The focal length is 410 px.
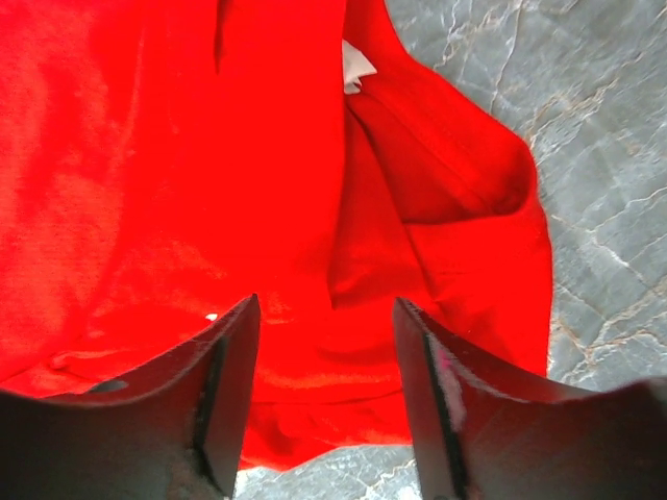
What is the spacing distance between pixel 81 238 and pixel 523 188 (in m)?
0.198

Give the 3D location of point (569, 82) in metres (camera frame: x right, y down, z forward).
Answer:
(0.094, -0.066, 0.159)

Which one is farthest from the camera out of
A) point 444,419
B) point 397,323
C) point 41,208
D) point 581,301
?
point 41,208

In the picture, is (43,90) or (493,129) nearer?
(493,129)

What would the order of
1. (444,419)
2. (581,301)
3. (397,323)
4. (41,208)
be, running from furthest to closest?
(41,208)
(581,301)
(397,323)
(444,419)

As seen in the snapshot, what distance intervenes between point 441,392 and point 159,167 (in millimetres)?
150

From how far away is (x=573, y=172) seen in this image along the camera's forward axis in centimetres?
16.4

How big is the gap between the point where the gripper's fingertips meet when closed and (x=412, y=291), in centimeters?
4.1

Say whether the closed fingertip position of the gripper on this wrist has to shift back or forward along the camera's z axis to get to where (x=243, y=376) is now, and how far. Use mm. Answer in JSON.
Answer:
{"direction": "back", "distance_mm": 29}

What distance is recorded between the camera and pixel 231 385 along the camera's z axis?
0.107 meters

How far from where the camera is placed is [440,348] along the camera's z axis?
0.315 ft

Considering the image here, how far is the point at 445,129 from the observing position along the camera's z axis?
155 millimetres

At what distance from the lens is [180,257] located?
0.579ft

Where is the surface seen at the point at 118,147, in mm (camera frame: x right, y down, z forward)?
(-95, -46, 181)

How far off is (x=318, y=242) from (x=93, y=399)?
0.112m

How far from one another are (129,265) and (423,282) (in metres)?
0.130

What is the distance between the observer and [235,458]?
0.363 ft

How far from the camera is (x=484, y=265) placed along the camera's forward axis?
0.537ft

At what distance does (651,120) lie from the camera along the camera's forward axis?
0.515ft

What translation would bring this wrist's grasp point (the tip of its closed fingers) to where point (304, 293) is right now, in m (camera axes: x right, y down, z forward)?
(-0.009, -0.003, 0.022)

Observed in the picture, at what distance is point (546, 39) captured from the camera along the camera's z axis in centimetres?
15.7

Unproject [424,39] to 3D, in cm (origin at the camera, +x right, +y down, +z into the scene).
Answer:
(3.8, -8.6, 16.3)

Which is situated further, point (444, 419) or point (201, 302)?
point (201, 302)

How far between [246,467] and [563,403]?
0.638 feet

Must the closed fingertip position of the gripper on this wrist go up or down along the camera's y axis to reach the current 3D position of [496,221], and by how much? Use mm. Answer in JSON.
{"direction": "up", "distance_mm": 32}

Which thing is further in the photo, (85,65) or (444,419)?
(85,65)

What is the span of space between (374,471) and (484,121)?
17.0 cm
